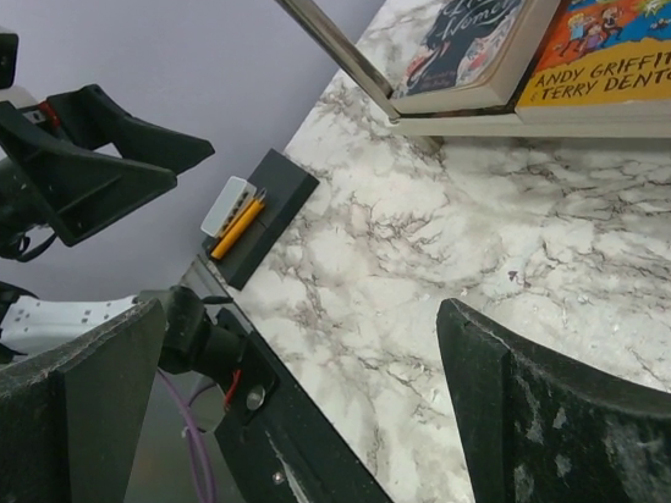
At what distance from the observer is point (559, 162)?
43.0 centimetres

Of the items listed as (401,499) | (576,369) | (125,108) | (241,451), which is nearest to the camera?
(576,369)

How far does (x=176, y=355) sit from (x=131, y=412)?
0.429m

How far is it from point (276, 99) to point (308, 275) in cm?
37.3

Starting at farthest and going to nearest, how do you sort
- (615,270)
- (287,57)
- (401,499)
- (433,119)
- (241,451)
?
(287,57) → (241,451) → (433,119) → (401,499) → (615,270)

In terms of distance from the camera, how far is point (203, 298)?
0.764 m

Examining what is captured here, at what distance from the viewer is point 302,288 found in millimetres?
603

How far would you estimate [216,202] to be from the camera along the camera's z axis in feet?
2.597

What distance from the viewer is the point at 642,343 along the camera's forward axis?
321mm

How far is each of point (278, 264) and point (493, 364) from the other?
57.8 centimetres

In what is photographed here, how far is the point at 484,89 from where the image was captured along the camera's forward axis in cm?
38.7

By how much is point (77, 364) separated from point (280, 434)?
0.449 m

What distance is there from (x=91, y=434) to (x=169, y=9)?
0.748 m

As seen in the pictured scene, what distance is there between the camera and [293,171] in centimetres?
71.0

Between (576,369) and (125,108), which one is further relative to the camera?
(125,108)

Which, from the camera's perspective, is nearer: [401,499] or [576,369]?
[576,369]

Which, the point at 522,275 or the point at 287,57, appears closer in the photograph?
the point at 522,275

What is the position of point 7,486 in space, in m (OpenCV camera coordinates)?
(-0.052, 0.037, 0.073)

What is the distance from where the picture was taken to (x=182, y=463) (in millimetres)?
600

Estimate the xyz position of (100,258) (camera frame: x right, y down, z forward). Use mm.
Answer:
(-388, 11, 774)

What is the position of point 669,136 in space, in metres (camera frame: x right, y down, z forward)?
(0.217, -0.075, 0.316)

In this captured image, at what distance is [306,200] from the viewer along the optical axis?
69.5 centimetres

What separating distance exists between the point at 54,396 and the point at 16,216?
1.090 ft
